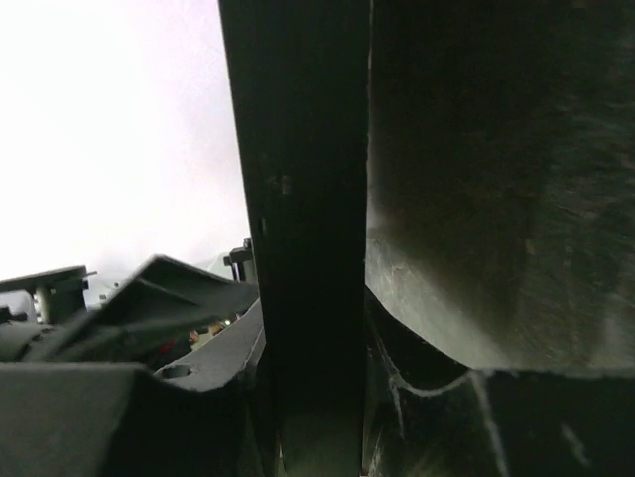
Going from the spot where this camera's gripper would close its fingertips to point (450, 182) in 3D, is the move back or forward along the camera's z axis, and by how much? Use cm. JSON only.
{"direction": "forward", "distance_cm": 5.3}

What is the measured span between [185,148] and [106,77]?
17.6 centimetres

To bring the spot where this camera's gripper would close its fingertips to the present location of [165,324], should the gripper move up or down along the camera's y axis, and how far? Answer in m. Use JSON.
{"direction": "down", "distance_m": 0.033}

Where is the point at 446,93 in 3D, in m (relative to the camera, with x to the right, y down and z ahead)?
(0.058, -0.065, 0.192)

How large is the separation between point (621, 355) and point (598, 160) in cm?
5.2

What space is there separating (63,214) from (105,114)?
0.233 meters

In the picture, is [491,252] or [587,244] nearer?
[587,244]

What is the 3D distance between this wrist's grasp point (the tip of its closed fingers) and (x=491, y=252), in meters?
0.077

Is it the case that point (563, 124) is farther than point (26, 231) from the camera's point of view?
No

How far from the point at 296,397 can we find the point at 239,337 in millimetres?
20

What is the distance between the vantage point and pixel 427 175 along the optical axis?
23.2cm

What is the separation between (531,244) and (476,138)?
5.0 centimetres

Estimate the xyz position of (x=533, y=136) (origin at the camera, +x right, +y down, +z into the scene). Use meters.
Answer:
(0.069, -0.033, 0.136)

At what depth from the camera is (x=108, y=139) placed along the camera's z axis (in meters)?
0.800

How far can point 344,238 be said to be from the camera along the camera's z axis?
0.281 feet

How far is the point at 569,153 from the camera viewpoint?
0.121 metres

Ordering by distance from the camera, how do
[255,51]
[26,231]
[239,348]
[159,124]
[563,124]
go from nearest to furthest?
[255,51]
[239,348]
[563,124]
[159,124]
[26,231]

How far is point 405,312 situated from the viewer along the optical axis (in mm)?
114

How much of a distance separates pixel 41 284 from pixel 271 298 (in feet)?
1.876

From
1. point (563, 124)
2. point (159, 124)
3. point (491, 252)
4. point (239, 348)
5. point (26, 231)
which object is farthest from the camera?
point (26, 231)

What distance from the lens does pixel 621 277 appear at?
0.109m

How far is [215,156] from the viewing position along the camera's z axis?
0.851 m

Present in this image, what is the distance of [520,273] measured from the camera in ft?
0.511

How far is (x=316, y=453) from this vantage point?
11.5 cm

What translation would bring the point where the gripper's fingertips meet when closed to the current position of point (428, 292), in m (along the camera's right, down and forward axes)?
(0.068, 0.016, 0.114)

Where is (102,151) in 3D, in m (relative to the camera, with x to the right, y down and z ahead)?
(-0.404, -0.164, 0.810)

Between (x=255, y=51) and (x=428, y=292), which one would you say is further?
(x=428, y=292)
